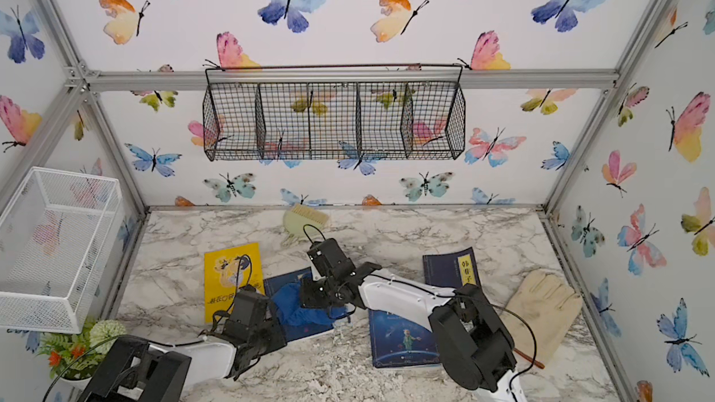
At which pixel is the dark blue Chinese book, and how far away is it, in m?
(270, 286), 1.050 m
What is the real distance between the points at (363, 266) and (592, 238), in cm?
67.2
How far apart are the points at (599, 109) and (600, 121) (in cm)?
3.1
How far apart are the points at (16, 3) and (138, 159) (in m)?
0.41
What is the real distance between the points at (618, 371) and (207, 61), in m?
1.15
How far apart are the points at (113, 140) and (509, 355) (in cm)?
100.5
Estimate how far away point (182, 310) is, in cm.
102.6
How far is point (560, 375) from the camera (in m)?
0.92
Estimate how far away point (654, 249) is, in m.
0.89
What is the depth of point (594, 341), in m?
0.99
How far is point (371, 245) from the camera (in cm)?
115.3
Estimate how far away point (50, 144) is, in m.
0.83
